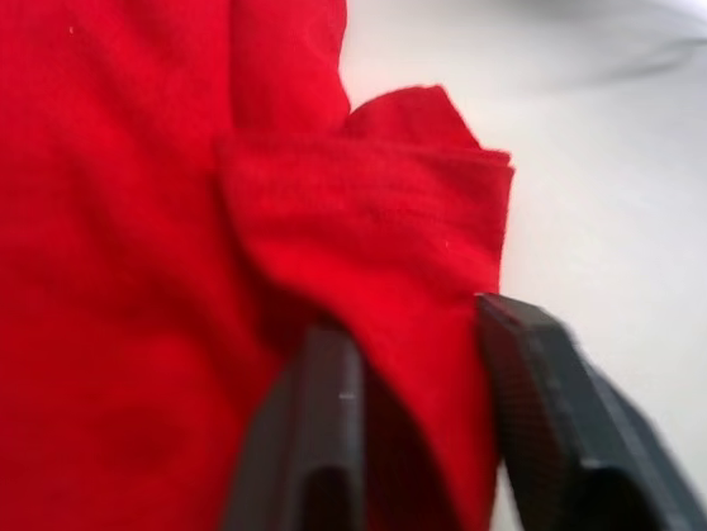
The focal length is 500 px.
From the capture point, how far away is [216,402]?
8.7cm

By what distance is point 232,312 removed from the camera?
0.297 ft

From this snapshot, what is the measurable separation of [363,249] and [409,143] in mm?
37

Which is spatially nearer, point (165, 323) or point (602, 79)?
point (165, 323)

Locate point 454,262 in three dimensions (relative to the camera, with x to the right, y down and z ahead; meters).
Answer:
(0.019, -0.001, 0.095)

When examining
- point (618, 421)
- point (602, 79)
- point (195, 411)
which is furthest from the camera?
point (602, 79)

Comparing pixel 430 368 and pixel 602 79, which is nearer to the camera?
pixel 430 368

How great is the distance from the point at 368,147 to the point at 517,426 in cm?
6.3

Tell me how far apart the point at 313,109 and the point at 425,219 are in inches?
1.79

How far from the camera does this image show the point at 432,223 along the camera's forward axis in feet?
0.326

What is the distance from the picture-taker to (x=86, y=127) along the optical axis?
0.354ft

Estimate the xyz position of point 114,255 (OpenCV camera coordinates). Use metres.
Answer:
(-0.044, -0.002, 0.093)

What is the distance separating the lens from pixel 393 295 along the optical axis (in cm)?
8.8

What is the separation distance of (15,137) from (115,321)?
4.8cm

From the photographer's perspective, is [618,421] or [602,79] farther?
[602,79]

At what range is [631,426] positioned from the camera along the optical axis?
61 millimetres

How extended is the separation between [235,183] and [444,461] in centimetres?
6.3

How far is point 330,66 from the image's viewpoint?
0.459 feet

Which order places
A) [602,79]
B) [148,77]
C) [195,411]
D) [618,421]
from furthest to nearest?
[602,79]
[148,77]
[195,411]
[618,421]

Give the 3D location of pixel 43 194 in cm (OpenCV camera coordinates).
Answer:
(-6.0, -1.4, 9.8)

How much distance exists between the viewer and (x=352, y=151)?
0.103 meters

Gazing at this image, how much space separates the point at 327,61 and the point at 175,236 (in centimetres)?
7.4

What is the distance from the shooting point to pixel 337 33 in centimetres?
15.9
